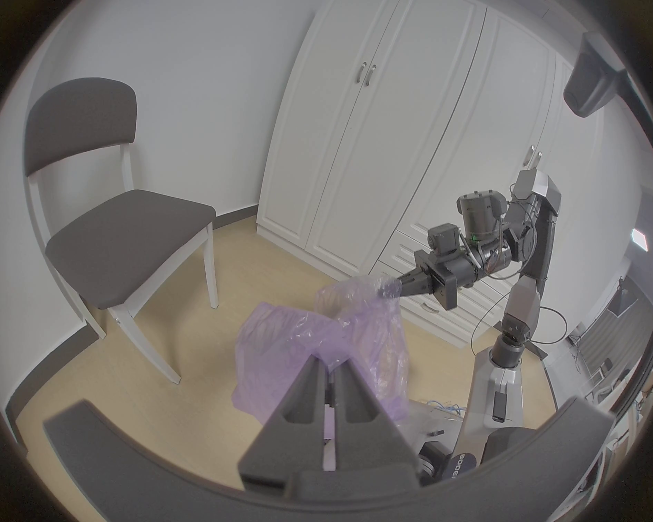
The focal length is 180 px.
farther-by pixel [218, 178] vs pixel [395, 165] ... 22 cm
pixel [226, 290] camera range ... 76 cm
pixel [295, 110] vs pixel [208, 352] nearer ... Pixel [208, 352]
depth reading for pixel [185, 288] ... 67 cm
